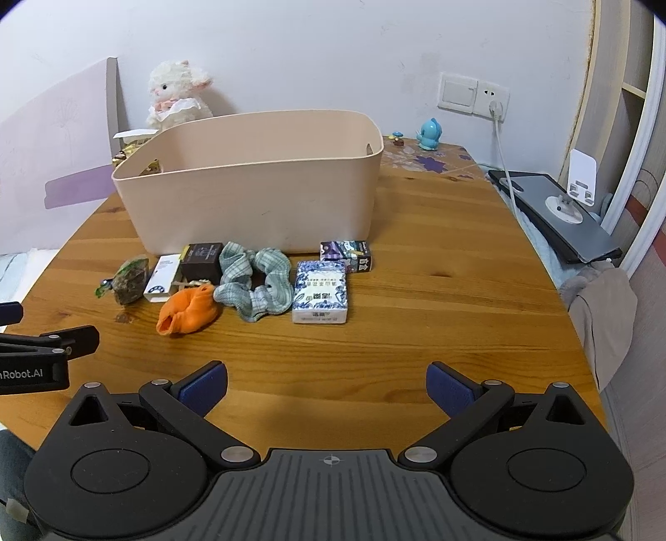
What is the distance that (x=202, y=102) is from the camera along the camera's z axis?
540 mm

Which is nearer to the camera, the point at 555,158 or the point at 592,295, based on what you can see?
the point at 592,295

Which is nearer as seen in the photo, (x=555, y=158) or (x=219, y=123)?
(x=219, y=123)

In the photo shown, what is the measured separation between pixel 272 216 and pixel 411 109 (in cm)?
50.7

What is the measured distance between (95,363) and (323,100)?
25.21 inches

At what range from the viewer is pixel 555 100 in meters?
0.497

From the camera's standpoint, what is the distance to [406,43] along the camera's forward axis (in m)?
0.478

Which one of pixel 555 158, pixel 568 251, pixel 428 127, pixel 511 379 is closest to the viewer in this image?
pixel 511 379

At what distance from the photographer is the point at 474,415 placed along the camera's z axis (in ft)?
0.233

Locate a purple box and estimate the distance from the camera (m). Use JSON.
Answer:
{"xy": [346, 255], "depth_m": 0.301}

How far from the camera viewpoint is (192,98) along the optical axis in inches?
19.99

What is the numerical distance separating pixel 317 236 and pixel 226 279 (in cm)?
10.0

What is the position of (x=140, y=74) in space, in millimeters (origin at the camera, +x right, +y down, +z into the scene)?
(-471, -531, 504)

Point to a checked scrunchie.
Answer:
[255, 281]

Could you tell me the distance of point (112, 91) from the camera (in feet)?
1.616

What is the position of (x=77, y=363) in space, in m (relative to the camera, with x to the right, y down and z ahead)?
(-0.257, 0.071, 0.226)

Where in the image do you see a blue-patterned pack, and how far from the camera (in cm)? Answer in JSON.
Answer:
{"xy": [319, 296], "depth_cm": 26.4}

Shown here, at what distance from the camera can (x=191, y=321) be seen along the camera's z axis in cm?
25.4

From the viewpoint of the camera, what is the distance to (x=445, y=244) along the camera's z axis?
1.163 feet

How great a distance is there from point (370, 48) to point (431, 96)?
16.9cm
